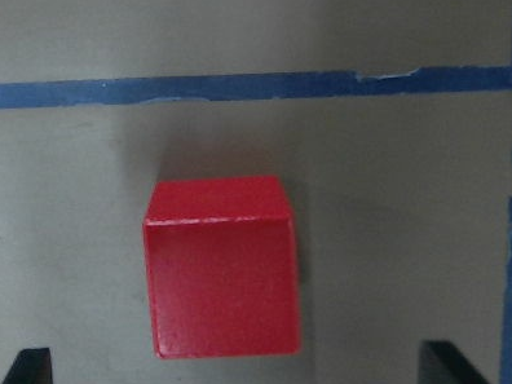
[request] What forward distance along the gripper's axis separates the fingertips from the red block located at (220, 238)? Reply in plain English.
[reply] The gripper's remaining advance to be level with the red block located at (220, 238) is 0.030 meters.
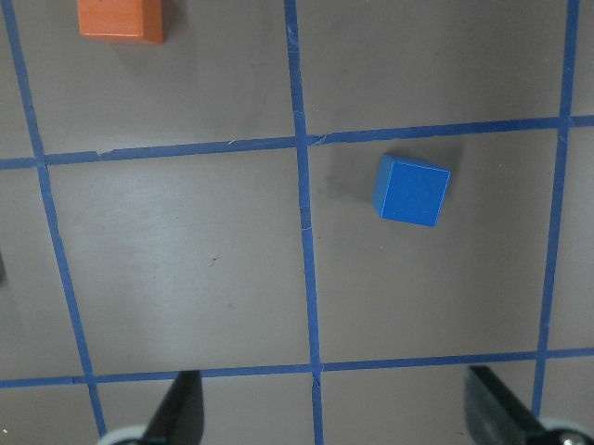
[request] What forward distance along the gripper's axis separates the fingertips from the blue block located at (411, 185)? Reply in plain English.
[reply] The gripper's remaining advance to be level with the blue block located at (411, 185) is 0.202 meters.
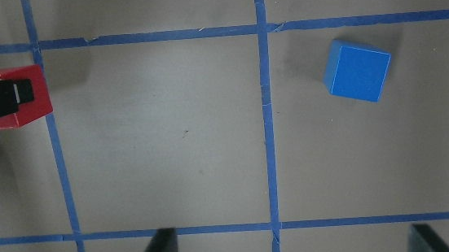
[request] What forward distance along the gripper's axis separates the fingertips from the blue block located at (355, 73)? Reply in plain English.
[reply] The gripper's remaining advance to be level with the blue block located at (355, 73) is 0.207 meters.
